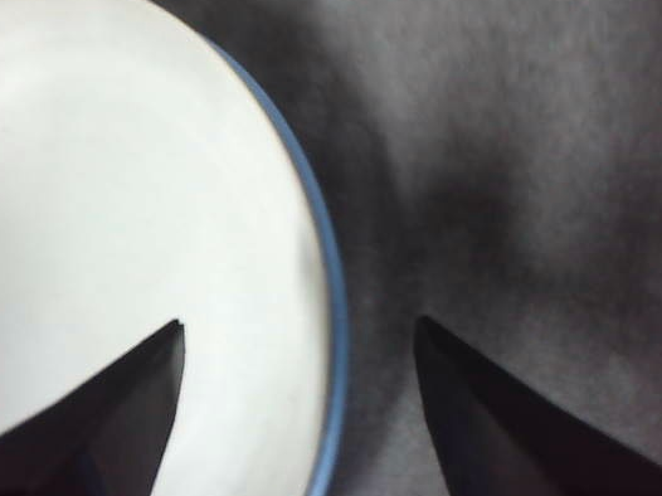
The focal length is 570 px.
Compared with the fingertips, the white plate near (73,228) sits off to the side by 78 mm left.
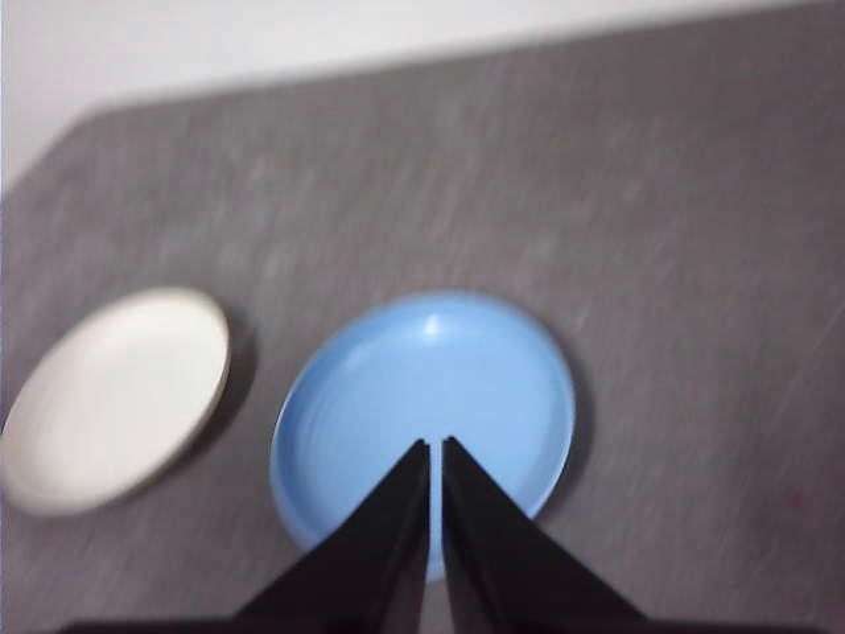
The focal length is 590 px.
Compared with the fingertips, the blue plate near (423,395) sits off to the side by 7 mm left.
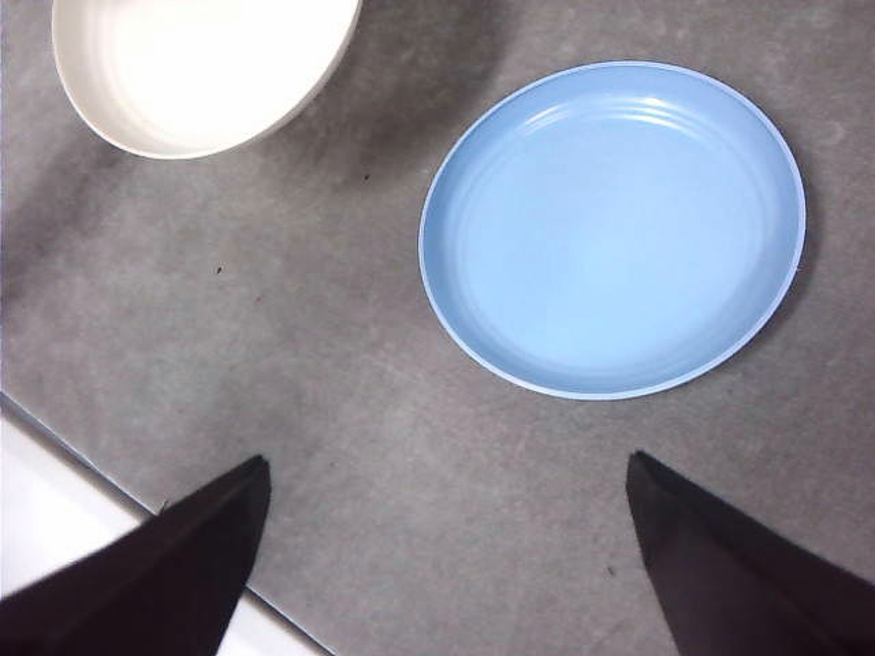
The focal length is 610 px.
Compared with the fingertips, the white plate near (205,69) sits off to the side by 149 mm left.
